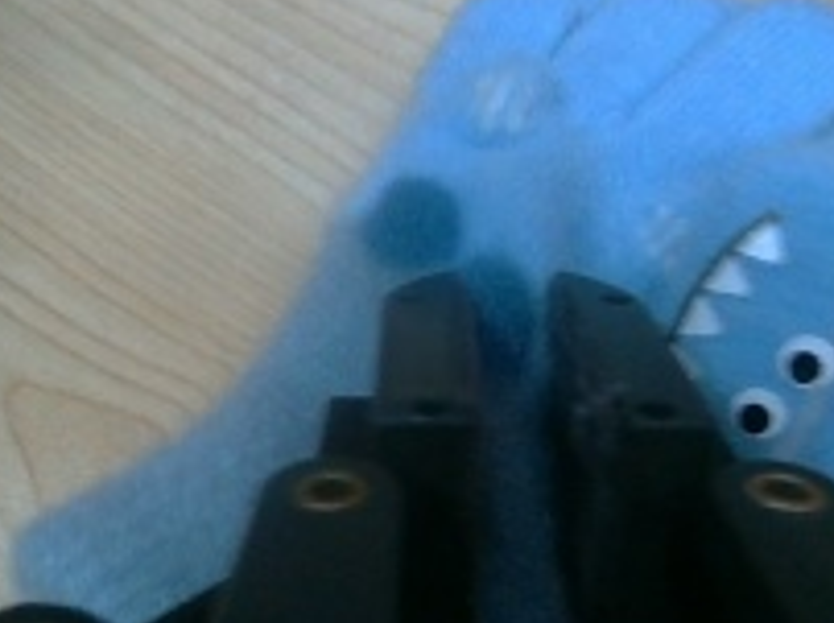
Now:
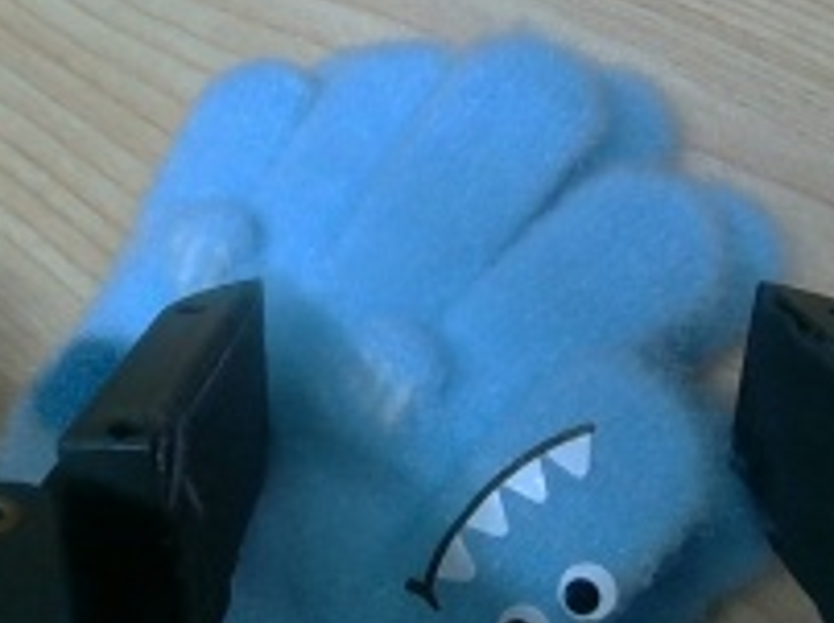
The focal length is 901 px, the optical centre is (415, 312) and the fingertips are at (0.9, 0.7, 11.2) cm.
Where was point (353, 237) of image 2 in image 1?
[651, 111]
